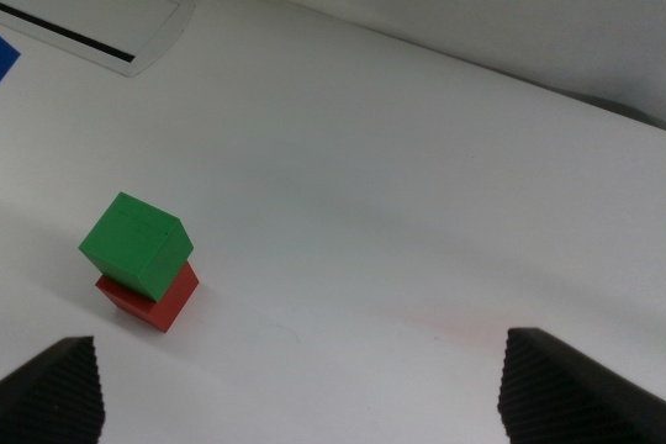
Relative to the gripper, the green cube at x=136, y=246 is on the left.
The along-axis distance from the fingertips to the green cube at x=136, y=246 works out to 25 centimetres.
